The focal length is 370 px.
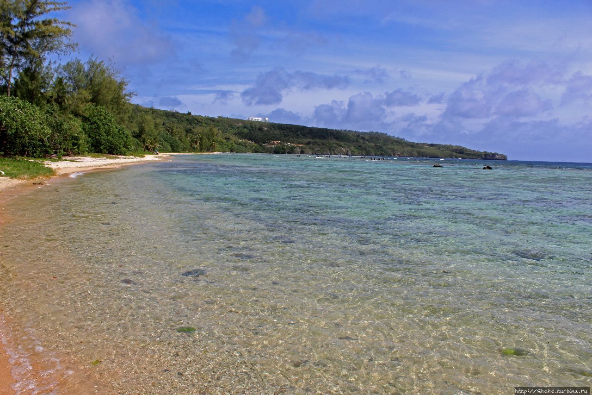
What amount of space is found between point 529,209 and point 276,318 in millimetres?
15143

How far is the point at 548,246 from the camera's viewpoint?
917 centimetres

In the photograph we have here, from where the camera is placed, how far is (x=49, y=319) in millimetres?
4676

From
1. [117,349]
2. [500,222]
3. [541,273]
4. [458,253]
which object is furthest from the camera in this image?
[500,222]

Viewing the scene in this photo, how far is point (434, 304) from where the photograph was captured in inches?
218

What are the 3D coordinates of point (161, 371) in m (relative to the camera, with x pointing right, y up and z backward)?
(-1.36, -1.76, -3.71)

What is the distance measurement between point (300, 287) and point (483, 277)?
3479 millimetres

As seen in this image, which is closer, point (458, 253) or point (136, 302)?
point (136, 302)

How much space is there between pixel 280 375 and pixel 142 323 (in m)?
2.04

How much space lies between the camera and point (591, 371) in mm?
3947

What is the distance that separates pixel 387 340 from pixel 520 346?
159cm

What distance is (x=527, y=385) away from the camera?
12.3 feet

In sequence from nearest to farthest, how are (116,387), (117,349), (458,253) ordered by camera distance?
(116,387) < (117,349) < (458,253)

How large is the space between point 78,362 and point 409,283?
495 cm

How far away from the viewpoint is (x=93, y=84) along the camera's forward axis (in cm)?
5631

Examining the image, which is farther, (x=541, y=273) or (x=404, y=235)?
(x=404, y=235)

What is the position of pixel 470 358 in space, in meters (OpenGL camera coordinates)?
(1.97, -1.82, -4.16)

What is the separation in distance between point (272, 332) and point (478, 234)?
8045mm

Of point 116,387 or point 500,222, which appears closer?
point 116,387

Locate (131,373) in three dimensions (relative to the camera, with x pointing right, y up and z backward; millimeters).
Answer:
(-1645, -1754, -3672)

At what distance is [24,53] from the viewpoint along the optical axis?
3681 cm

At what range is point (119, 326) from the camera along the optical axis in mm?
4586

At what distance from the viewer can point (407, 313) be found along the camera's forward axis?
524cm
